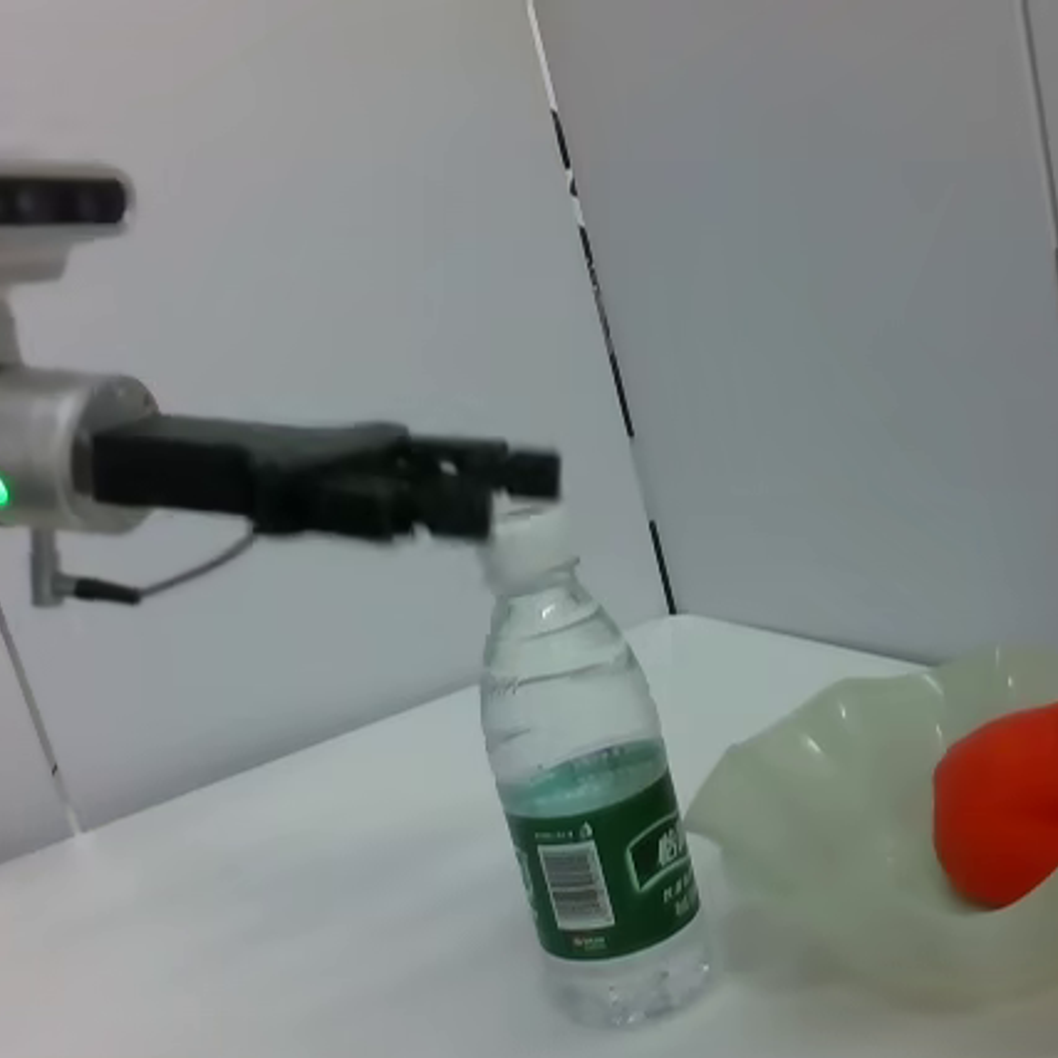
real length of the bottle (centimetres) = 18
the bottle width (real) (centimetres) = 6
the cap grasp width (centimetres) = 3
